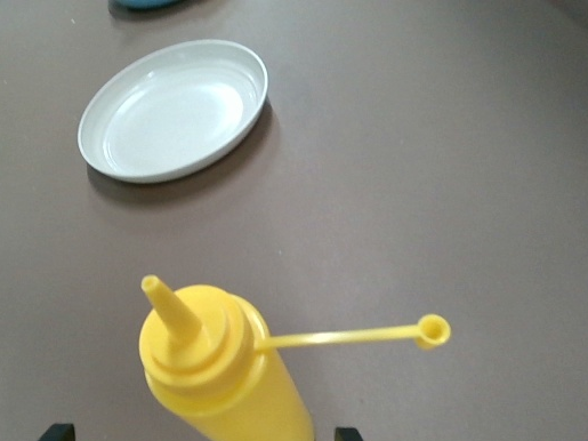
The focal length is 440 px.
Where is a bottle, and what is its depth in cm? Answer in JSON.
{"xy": [233, 391], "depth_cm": 14.2}
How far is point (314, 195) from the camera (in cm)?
36.0
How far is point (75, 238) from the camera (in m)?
0.407
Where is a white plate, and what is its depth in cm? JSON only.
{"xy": [178, 109], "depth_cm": 45.9}
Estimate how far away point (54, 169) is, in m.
0.472
